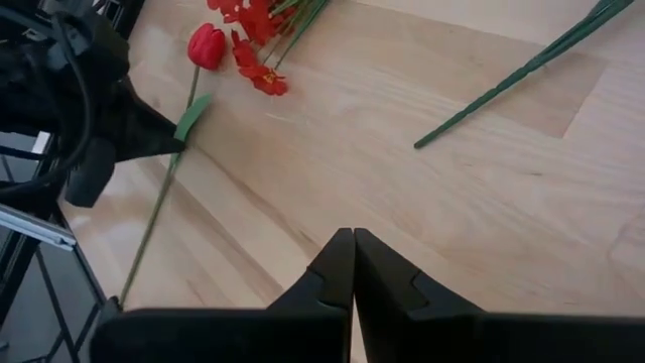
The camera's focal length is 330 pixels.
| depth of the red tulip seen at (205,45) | 33.6 centimetres. |
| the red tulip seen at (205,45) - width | 3.9 centimetres. |
